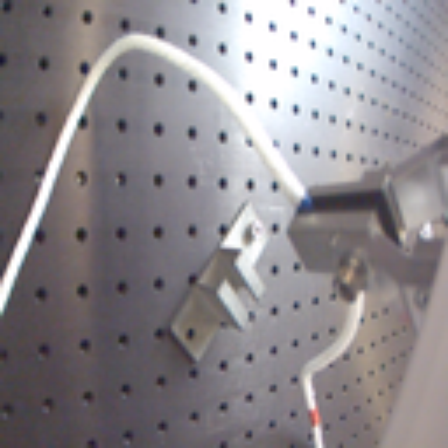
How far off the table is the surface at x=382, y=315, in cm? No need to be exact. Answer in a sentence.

It's 0 cm up.

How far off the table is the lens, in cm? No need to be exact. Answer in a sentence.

The camera is at 21 cm.

